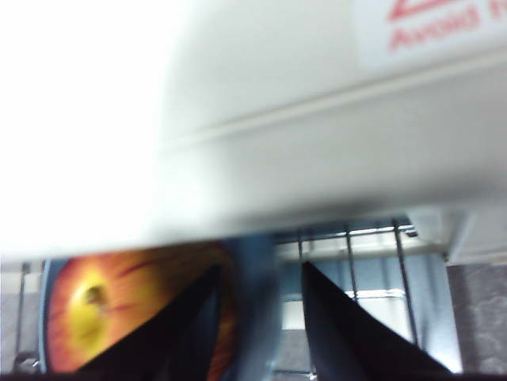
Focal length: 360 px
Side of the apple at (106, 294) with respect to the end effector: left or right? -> Left.
